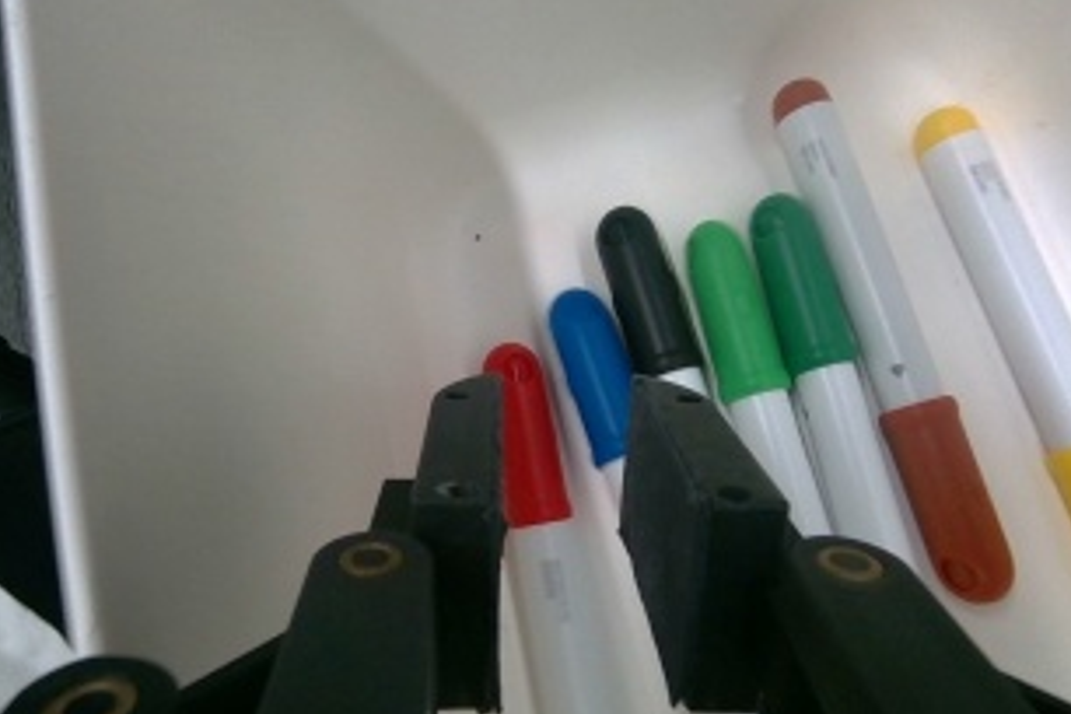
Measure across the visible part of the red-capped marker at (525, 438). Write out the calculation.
True span: about 4.6 cm
Edge pixels: (510, 343), (540, 522)
Span in pixels = sqrt((540 - 510)^2 + (522 - 343)^2) = 181 px
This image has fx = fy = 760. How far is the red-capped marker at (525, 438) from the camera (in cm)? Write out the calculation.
Depth = focal length * true span / span in pixels = 760 * 4.6 / 181 = 19.3 cm
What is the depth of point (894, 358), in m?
0.177
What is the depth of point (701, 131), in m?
0.205
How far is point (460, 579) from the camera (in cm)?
7.6
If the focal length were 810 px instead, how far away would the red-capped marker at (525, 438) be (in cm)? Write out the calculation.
Depth = focal length * true span / span in pixels = 810 * 4.6 / 181 = 20.6 cm
